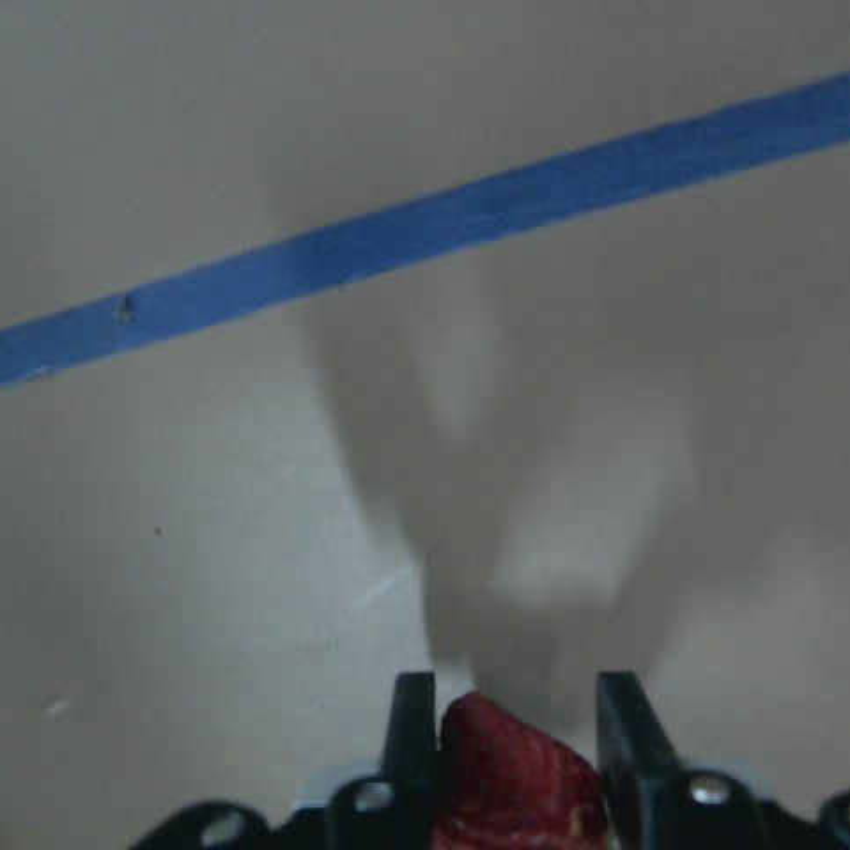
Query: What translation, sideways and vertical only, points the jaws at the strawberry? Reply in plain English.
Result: Lining the jaws up with the strawberry requires a translation of 0.1 cm left and 0.2 cm down.
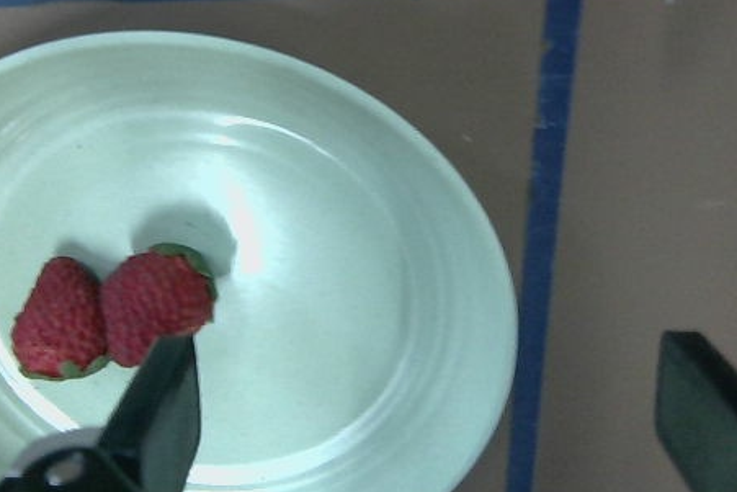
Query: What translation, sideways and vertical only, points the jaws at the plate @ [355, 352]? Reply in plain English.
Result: Lining the jaws up with the plate requires a translation of 1.8 cm left and 3.9 cm down.
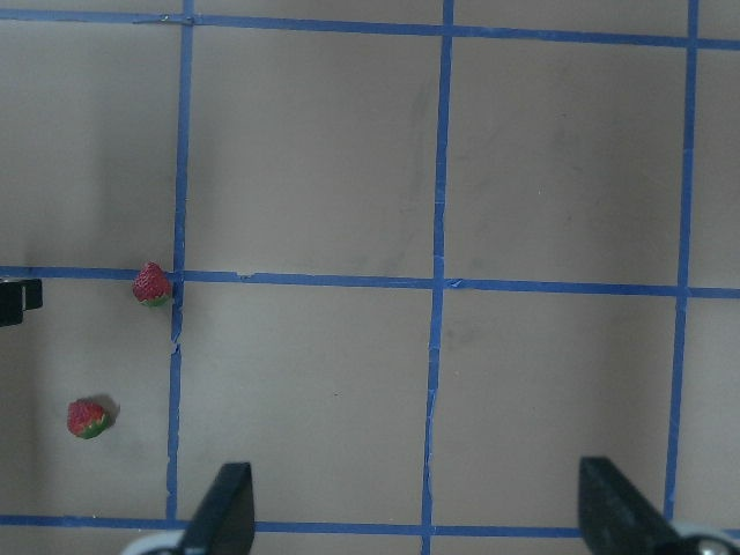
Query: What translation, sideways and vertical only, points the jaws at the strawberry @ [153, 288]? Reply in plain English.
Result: Lining the jaws up with the strawberry @ [153, 288] requires a translation of 21.1 cm left and 1.6 cm up.
